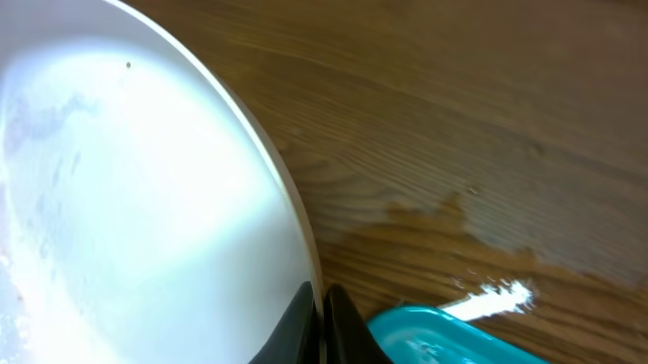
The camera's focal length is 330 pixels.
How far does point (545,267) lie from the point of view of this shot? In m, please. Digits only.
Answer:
0.229
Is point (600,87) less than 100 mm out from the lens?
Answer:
no
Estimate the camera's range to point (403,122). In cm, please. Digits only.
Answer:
28.5
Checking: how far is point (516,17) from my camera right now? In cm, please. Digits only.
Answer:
30.8
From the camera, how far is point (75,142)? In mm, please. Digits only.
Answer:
120
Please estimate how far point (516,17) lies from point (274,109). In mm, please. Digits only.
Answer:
245
